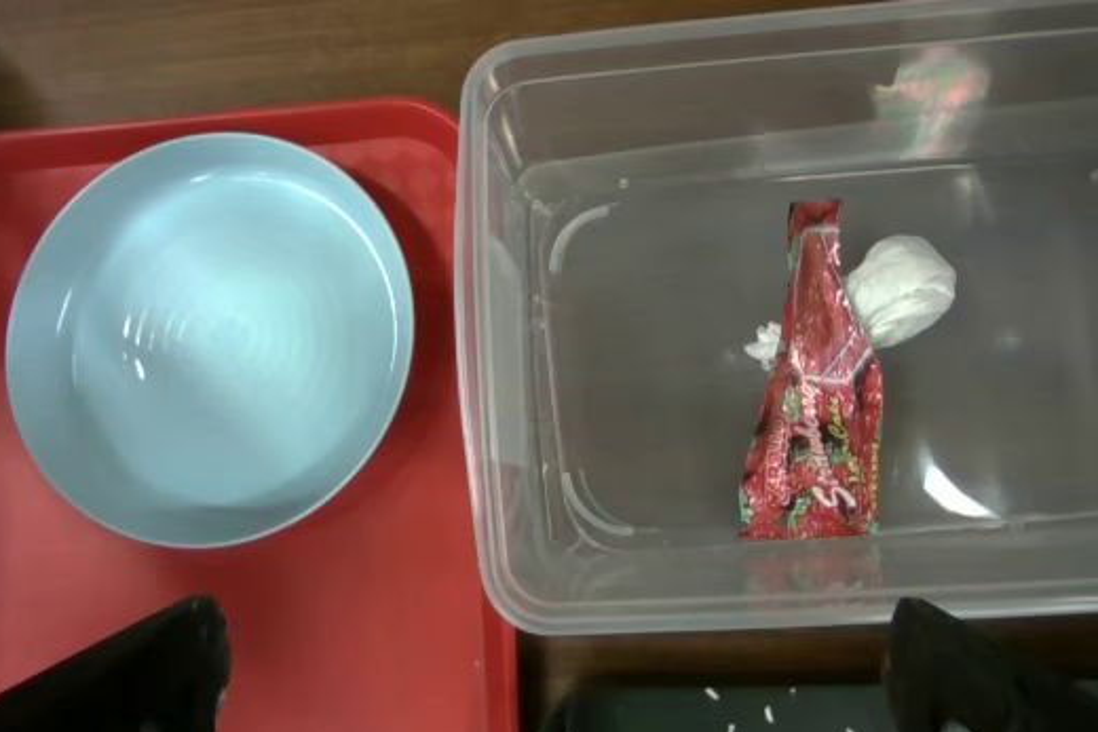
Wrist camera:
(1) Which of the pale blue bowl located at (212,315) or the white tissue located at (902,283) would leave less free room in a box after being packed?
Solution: the pale blue bowl
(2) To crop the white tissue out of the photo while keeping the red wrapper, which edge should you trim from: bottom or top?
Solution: top
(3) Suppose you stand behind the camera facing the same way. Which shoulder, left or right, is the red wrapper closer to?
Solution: right
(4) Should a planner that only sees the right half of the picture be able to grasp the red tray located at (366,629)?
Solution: no
